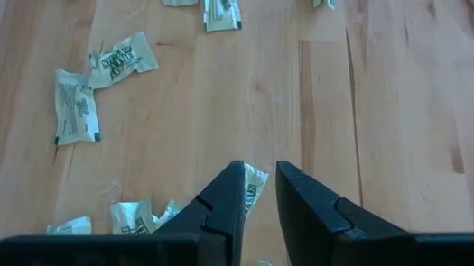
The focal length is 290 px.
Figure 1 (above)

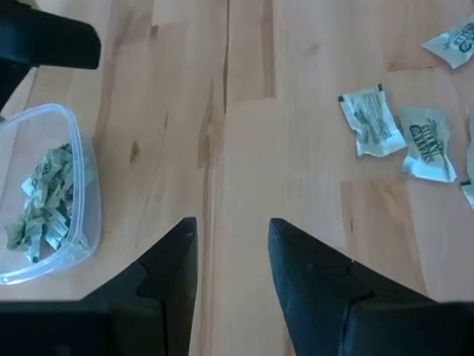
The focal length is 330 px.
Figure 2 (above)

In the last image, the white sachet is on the right.
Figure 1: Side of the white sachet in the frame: left.
